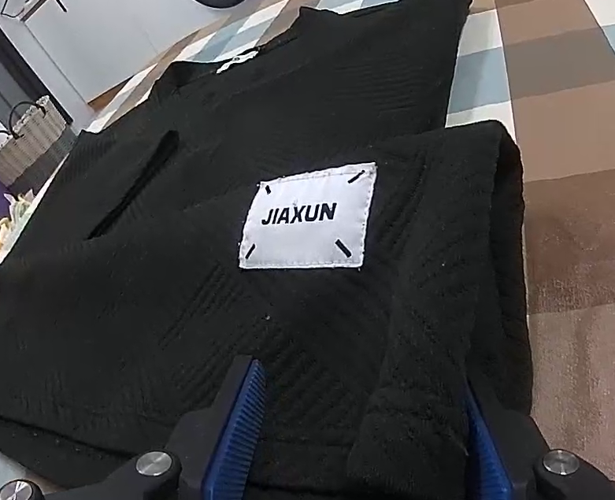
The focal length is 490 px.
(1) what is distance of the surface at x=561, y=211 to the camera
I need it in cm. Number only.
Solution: 17.9
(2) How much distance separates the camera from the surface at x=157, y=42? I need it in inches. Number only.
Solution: 104.3
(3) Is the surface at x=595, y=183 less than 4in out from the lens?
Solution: No
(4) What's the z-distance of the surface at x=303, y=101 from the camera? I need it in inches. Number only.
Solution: 13.0
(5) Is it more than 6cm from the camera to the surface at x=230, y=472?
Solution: Yes
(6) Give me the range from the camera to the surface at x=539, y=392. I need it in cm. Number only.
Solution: 14.0
